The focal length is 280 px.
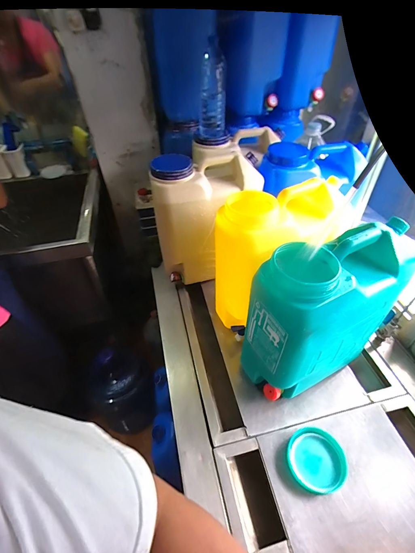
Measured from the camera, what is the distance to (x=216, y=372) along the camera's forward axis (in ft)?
2.77

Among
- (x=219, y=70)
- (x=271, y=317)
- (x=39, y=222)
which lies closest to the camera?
(x=271, y=317)

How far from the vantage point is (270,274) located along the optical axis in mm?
513

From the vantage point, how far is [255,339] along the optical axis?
2.110 feet

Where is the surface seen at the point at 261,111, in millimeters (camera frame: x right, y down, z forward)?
(213, -656, 1117)

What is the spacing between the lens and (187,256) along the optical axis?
3.147 ft

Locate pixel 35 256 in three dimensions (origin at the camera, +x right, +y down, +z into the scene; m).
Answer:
(-0.518, -0.059, 0.847)

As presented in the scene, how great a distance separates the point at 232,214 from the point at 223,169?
12.51 inches

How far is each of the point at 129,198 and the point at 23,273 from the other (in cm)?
63.2

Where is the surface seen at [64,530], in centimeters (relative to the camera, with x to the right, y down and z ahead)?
(-8.6, 15.2, 16.9)

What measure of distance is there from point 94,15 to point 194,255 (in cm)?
96.7

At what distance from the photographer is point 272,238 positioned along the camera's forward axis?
62.3 centimetres

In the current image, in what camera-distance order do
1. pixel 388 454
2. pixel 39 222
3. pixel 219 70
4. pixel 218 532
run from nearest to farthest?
pixel 218 532 → pixel 388 454 → pixel 219 70 → pixel 39 222

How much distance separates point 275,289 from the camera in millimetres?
509

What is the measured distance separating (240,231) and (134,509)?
0.49 m

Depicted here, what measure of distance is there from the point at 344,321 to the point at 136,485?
0.43 m

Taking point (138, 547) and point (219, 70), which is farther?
point (219, 70)

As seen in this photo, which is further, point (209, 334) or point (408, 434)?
point (209, 334)

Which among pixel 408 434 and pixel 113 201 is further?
pixel 113 201

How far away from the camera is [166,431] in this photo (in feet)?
2.97

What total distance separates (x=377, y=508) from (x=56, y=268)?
102.9 cm

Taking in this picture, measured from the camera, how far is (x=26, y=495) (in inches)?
6.08

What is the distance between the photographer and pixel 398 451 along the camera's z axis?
0.67 meters
